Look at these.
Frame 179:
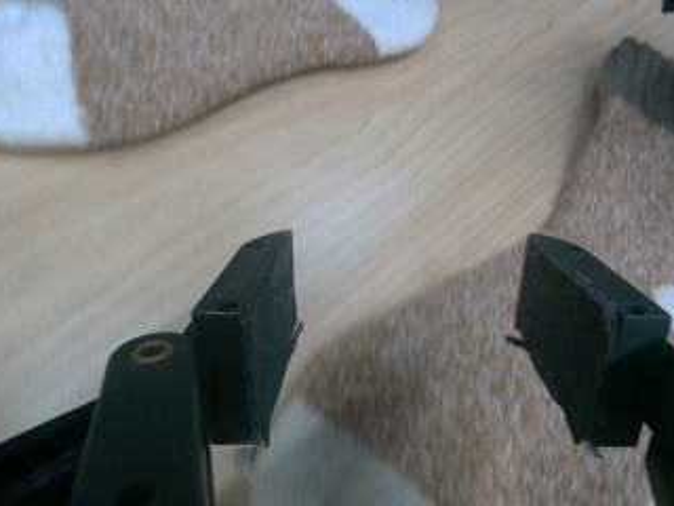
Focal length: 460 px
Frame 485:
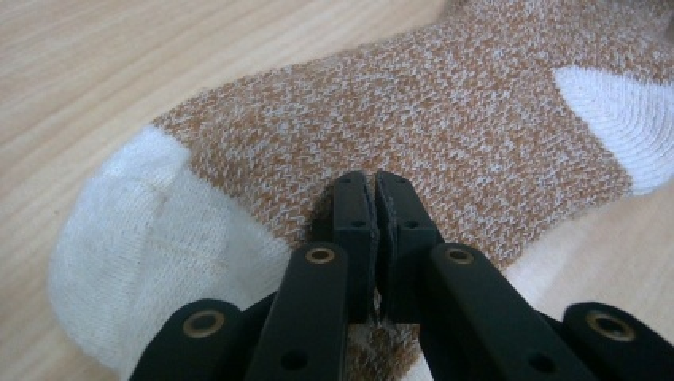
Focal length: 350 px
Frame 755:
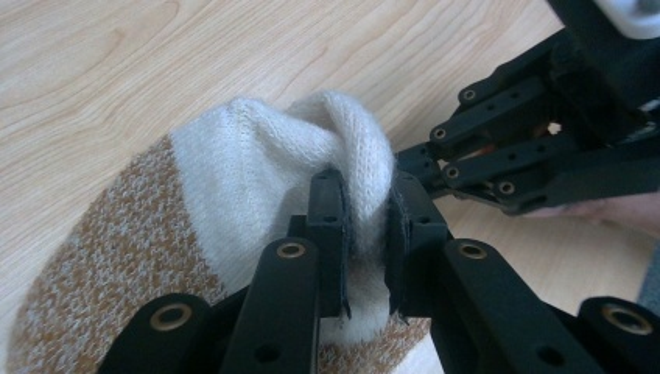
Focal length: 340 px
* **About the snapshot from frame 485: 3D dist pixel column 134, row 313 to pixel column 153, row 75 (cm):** 9.3
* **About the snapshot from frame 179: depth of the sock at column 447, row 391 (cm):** 14.8
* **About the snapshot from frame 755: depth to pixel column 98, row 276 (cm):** 15.0
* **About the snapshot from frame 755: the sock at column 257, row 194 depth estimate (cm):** 13.9
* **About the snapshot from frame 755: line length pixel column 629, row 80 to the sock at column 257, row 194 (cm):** 12.8
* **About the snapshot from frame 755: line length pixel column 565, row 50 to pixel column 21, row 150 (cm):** 25.9
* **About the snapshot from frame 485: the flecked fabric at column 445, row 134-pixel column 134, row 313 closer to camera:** pixel column 134, row 313
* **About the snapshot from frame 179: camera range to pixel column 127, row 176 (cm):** 17.3
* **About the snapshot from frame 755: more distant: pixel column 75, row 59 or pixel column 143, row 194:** pixel column 75, row 59
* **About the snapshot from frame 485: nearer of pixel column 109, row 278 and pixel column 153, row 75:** pixel column 109, row 278
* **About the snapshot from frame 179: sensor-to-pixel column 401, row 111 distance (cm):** 21.3
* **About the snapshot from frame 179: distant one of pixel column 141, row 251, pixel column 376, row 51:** pixel column 376, row 51
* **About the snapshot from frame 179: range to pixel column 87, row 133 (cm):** 16.8
